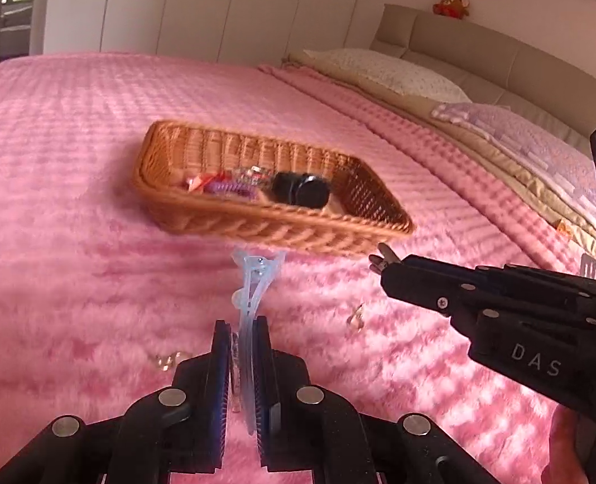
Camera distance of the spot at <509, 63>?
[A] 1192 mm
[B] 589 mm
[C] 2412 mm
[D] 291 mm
[A]
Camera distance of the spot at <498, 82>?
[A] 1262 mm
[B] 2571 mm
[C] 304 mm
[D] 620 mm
[A]
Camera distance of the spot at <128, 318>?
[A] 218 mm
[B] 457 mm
[A]
